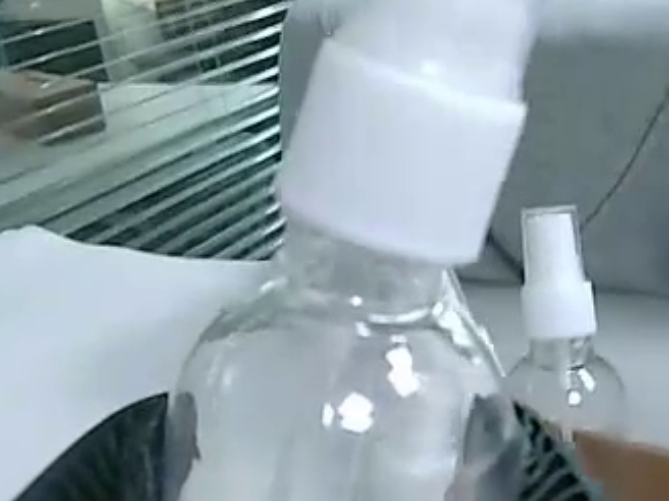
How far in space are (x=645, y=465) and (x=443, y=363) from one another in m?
0.237

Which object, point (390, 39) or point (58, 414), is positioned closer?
point (390, 39)

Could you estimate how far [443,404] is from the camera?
0.341 feet

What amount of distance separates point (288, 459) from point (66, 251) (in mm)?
655

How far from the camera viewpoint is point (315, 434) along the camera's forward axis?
0.344 ft

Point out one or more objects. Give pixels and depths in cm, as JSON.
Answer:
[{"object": "bottle", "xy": [341, 485], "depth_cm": 10.6}]

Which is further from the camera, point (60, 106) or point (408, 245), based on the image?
point (60, 106)

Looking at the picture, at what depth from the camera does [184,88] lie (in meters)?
1.002

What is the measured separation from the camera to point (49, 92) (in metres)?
0.880

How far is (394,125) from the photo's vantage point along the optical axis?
91 millimetres

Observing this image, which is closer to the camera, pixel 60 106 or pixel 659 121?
pixel 659 121

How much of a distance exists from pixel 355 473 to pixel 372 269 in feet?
0.080

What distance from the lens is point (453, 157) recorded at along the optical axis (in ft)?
0.303

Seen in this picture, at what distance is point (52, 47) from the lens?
0.878m

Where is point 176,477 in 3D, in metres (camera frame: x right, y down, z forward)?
(-0.020, 0.029, 0.115)

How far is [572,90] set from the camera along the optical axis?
16.85 inches

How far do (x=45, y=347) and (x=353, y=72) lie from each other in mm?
530

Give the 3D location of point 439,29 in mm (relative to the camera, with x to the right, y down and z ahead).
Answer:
(10, -21, 90)
